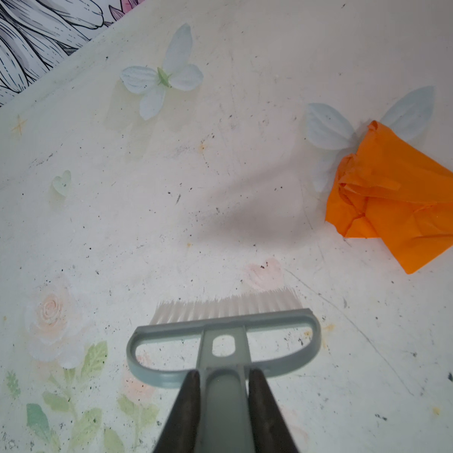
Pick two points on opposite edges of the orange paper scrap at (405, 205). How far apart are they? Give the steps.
True span ~ 7.4 cm
Edges: (382, 240), (435, 162)
Span in pixels = sqrt((435 - 382)**2 + (240 - 162)**2) = 94 px
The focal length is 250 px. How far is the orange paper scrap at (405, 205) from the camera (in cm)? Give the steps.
Distance from the camera = focal length * true span / span in pixels = 250 * 7.4 / 94 = 19.7 cm
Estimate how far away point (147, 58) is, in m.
0.318
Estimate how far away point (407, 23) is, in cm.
22.5
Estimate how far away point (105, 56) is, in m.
0.342
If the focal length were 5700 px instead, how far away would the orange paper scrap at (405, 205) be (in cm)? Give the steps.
Distance from the camera = focal length * true span / span in pixels = 5700 * 7.4 / 94 = 448.7 cm
